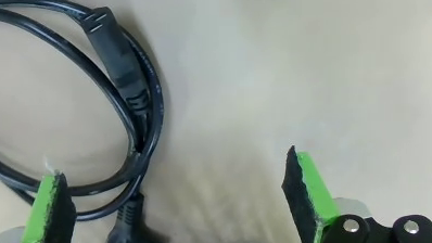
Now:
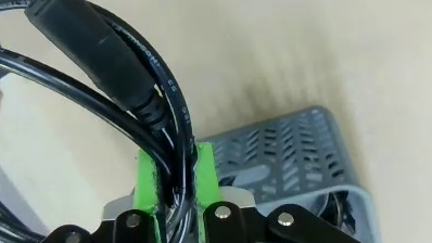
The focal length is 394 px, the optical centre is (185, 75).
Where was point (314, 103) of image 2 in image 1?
[253, 242]
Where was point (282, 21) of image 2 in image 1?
[198, 148]
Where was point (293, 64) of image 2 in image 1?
[220, 200]
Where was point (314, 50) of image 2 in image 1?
[247, 183]
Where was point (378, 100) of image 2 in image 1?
hidden
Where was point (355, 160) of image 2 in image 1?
out of view
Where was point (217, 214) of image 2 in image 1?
on the gripper
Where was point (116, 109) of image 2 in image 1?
on the gripper
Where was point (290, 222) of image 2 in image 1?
on the gripper
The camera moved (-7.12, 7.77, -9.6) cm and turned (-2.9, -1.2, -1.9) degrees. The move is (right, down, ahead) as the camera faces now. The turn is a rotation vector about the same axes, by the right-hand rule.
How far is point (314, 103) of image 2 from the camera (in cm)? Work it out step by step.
In image 1: (253, 242)
Lens distortion: too large to triangulate
Depth by eye ≈ 35.5 cm
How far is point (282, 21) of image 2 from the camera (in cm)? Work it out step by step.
In image 1: (198, 148)
Lens distortion: small
Without the rotation = (198, 148) rotated by (2.9, 1.2, 1.9) degrees = (204, 128)
Disparity in y = 128 - 21 = 107 px
Pixels from centre = 128 - 75 = 53 px
Depth = (focal length · move down - pixels from centre · move ahead) / disparity = (394 · 7.77 - 53 · (-9.6)) / 107 = (3061.38 - (-508.8)) / 107 = 3570.18 / 107 = 33.4 cm
